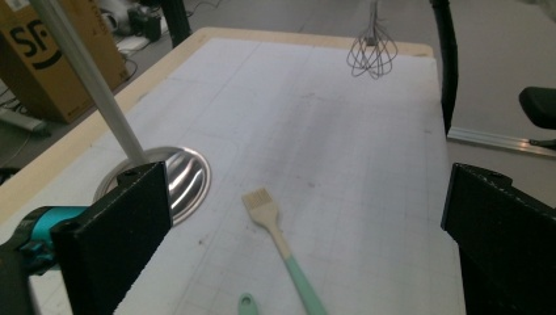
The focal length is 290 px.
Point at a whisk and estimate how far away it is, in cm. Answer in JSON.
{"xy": [373, 51], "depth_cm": 59.1}
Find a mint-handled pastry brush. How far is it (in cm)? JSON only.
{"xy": [261, 206], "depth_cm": 33.1}
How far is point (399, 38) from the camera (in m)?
2.003
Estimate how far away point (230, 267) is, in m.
0.287
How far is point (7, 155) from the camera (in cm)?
135.4
